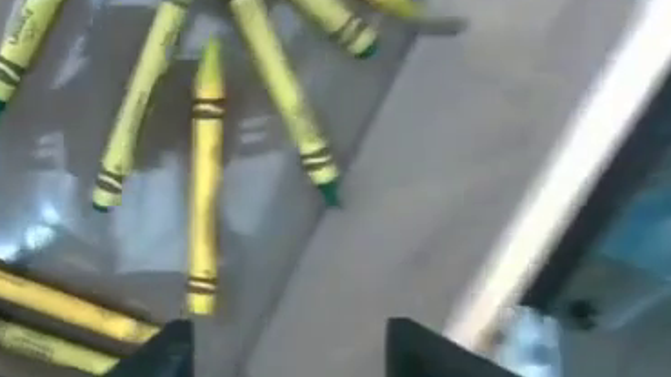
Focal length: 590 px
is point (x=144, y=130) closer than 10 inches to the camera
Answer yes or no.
yes
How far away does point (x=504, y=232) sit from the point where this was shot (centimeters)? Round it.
roughly 25 centimeters
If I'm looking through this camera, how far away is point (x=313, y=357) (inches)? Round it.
roughly 9 inches
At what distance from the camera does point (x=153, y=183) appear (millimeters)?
roughly 198 millimeters
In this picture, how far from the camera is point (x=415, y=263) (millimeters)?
roughly 243 millimeters
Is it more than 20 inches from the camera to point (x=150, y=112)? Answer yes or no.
no
